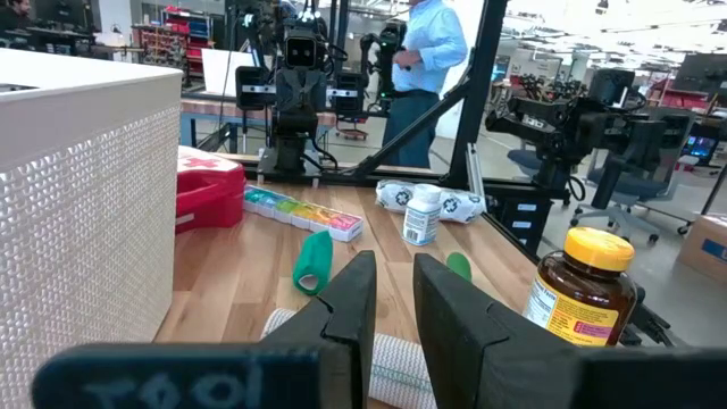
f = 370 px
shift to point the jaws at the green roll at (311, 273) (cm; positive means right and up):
-7.2, -15.6
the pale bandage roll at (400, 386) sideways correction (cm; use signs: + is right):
+1.6
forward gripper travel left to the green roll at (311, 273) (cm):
26.9
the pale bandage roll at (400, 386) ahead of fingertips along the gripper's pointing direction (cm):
12.2
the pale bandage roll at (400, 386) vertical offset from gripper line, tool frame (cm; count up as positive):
-17.1
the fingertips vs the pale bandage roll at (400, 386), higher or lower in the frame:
higher
